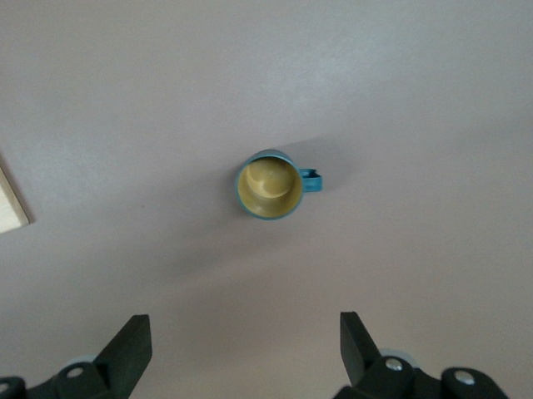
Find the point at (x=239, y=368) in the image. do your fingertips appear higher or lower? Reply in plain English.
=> The fingertips are higher in the image.
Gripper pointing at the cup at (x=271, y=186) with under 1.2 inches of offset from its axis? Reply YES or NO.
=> NO.
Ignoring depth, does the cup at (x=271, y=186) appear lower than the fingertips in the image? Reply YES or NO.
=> NO.
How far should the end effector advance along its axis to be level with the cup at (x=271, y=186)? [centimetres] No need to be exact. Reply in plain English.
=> Measured along the approach axis, the fingertips are short of the cup at (x=271, y=186) by 33 centimetres.
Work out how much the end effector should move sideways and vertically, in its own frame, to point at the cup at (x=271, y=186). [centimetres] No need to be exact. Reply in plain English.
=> To center the cup at (x=271, y=186) on the tool axis, the gripper moves 2 centimetres to the right and 4 centimetres up.
